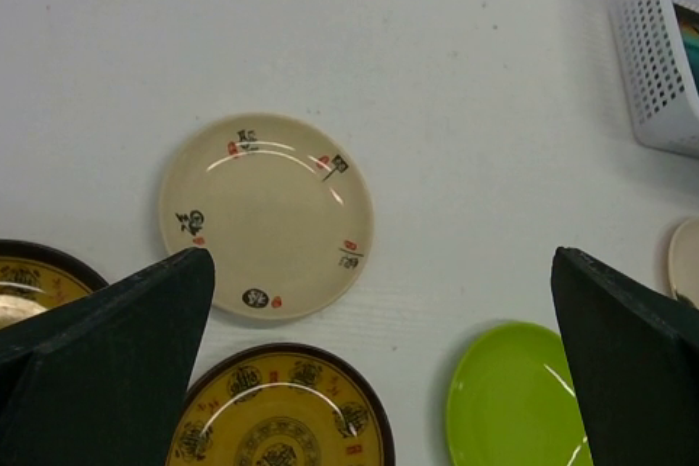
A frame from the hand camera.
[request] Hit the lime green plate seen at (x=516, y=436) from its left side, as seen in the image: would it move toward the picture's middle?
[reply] no
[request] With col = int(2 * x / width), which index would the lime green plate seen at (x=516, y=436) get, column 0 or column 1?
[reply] column 1
